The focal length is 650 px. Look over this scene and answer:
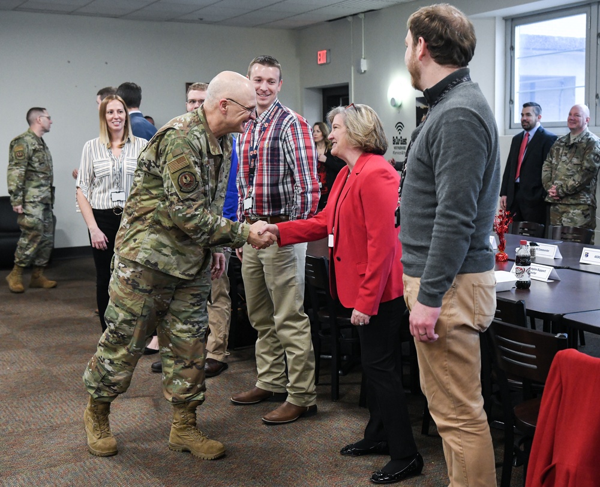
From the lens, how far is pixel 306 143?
10.8 feet

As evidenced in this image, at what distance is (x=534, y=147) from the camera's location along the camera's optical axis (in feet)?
22.4

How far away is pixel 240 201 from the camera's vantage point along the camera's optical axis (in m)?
3.57

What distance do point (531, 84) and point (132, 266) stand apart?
249 inches

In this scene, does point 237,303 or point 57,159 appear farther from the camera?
point 57,159

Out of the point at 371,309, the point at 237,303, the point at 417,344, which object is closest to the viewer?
the point at 417,344

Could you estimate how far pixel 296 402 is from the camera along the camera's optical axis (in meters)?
3.34

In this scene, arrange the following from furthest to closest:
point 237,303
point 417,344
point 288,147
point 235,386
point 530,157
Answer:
point 530,157 > point 237,303 > point 235,386 > point 288,147 > point 417,344

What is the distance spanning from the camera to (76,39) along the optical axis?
9.20m

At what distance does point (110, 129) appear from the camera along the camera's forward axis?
4.24m

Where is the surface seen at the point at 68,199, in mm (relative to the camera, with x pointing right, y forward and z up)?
(-3351, 9352, 642)

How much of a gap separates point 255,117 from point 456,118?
5.67 feet

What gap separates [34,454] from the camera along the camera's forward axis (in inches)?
117

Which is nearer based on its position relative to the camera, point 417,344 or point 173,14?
point 417,344

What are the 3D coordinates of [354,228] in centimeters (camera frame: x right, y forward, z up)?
(22, 258, 6)

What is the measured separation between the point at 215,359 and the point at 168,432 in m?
1.00

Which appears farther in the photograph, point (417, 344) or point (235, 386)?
point (235, 386)

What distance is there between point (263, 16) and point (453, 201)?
8429 mm

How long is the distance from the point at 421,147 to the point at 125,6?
775 centimetres

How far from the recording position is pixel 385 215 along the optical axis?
2.51 metres

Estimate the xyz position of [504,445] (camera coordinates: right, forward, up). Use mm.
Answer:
(876, 2775, -870)

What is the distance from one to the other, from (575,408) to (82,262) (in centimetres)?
819

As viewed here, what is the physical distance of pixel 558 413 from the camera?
1573 millimetres
